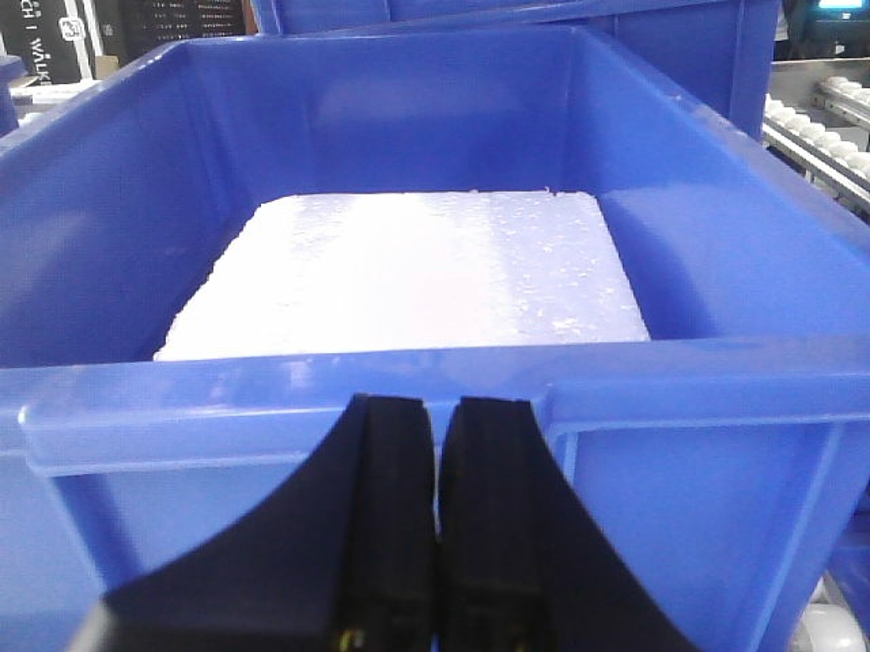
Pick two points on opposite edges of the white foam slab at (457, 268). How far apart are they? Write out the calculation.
Actual size ≈ 24.1 cm
Endpoints: (208, 279), (619, 262)
Apparent size = √((619 − 208)² + (279 − 262)²) = 411 px
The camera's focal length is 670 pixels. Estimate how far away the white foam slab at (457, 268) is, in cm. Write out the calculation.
Depth = focal length × actual size ÷ apparent size = 670 × 24.1 ÷ 411 = 39.3 cm
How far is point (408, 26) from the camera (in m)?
0.561
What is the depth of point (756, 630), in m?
0.222
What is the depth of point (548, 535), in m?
0.085
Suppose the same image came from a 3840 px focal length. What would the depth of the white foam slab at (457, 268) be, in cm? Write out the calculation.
Depth = focal length × actual size ÷ apparent size = 3840 × 24.1 ÷ 411 = 225.2 cm
